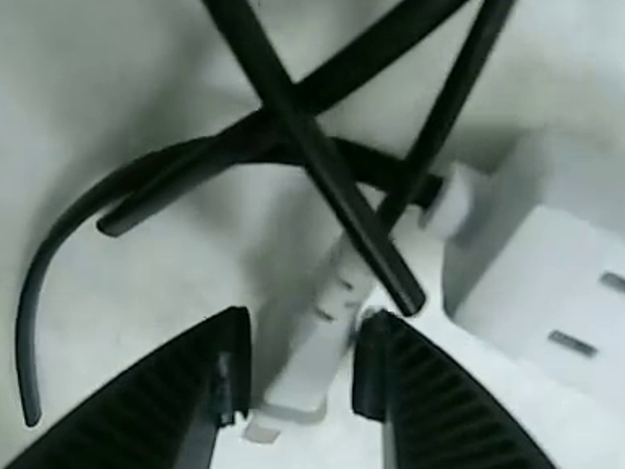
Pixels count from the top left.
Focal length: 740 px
### What's the as-the-crow-flies distance from the white two-prong plug at pixel (315, 314) to the spot at (445, 67) in millimeters?
~48 mm

### Estimate the distance between the camera and the white two-prong plug at pixel (315, 314). Measure in millimeters.
~129 mm

### Answer this for the image: the spot at (169, 171) closer to the camera than the spot at (245, 275)?
Yes

### I want the one farther from the camera, the spot at (445, 67) or the spot at (88, 260).
The spot at (88, 260)

### I need the actual distance from the spot at (195, 268) to the spot at (495, 377), not the on-screen one. Measure in millimeters.
~60 mm

### Using depth, how far is the spot at (245, 275) from the spot at (88, 260) in millimeters?
~30 mm

### How far into the scene is the spot at (307, 270), counting from the camera in millimeters?
~131 mm

